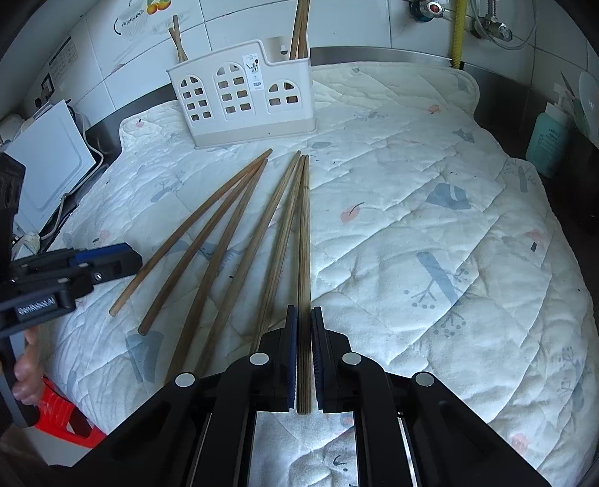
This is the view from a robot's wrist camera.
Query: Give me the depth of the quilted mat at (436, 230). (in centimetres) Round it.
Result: 16 cm.
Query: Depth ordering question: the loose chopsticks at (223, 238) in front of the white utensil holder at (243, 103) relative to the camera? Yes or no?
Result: Yes.
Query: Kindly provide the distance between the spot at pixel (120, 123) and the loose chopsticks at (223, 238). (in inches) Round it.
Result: 23 in.
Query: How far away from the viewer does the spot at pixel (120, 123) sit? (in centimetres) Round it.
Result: 43 cm.
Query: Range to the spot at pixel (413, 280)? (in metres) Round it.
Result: 0.14 m.
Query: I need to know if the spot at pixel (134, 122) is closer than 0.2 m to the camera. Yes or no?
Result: No.
